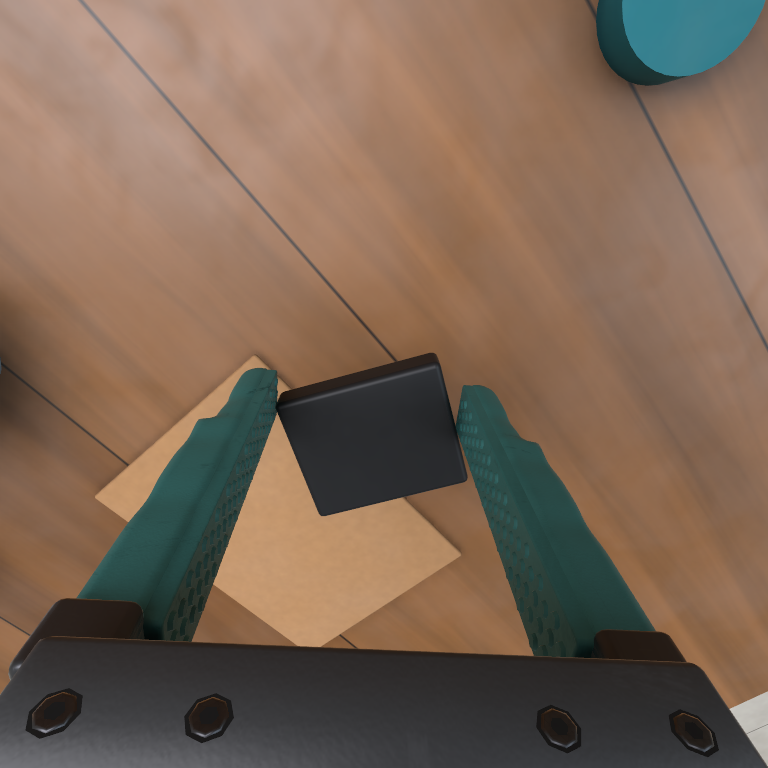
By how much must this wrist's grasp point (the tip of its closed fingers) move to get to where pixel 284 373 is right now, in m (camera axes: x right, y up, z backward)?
(-0.042, 0.010, -0.062)

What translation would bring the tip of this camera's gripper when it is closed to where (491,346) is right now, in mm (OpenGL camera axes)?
(55, 23, -59)

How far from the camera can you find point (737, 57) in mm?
183

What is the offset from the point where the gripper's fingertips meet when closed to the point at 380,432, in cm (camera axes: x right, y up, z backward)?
(0.4, -1.1, 0.5)

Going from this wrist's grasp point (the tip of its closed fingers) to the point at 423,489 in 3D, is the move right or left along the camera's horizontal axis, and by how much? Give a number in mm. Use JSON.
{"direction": "right", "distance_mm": 19}

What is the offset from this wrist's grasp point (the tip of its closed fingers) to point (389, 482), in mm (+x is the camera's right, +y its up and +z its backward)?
(7, -30, -3)

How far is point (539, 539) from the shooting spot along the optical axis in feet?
0.32

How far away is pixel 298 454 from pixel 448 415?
0.172 ft

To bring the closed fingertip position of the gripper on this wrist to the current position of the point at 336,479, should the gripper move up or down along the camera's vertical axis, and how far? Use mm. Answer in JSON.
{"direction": "down", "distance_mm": 28}

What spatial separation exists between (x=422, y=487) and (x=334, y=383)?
4.9 cm

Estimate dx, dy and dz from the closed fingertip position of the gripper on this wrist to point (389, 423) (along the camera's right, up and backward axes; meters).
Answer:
(0.007, -0.008, 0.006)

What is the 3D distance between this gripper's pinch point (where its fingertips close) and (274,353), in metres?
0.08

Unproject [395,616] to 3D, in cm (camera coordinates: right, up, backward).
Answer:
(0.7, -14.1, -29.5)

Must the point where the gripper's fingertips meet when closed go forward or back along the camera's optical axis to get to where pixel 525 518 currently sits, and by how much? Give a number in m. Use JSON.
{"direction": "back", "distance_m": 0.066}

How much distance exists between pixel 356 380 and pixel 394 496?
0.151 ft

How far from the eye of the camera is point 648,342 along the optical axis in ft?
0.75

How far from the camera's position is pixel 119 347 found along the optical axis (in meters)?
0.22

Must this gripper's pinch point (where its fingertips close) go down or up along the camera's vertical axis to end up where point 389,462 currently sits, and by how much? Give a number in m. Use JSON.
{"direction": "down", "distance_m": 0.022}

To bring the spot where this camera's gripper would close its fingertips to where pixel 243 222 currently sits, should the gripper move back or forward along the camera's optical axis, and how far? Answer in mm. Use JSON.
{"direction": "forward", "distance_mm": 34}

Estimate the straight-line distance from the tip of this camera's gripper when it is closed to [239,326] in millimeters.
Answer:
85
